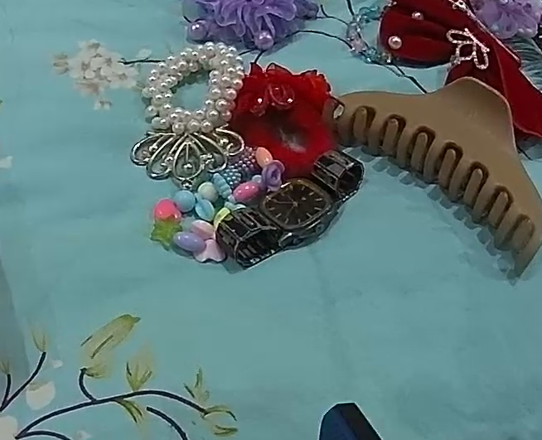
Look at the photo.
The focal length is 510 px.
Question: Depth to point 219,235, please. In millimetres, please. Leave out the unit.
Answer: 210

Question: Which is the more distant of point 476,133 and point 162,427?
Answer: point 476,133

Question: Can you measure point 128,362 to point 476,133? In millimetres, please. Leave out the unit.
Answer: 183

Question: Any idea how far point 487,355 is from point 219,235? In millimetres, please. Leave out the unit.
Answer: 121

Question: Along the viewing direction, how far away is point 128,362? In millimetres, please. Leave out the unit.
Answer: 174

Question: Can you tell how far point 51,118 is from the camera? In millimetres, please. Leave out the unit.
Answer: 227

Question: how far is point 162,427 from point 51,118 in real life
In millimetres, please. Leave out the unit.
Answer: 154

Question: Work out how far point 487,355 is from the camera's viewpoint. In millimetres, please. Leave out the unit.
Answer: 187

